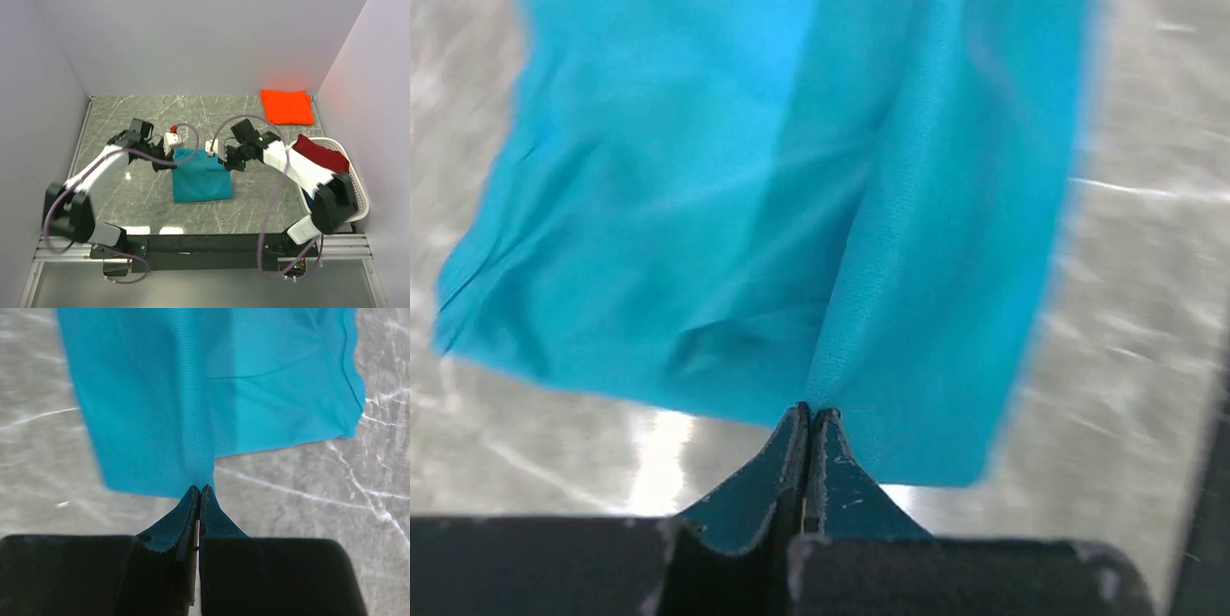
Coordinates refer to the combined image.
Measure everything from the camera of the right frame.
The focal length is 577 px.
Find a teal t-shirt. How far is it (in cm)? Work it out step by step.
Position in the image: (738, 177)
Edges: (513, 105), (1051, 260)
Apparent size = √((1051 - 513)² + (260 - 105)²) = 560 px
Real size ≈ 26.4 cm
Distance = focal length · real size / apparent size = 577 · 26.4 / 560 = 27.2 cm
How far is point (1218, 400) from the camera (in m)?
0.301
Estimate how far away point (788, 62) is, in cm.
26.9
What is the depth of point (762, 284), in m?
0.261
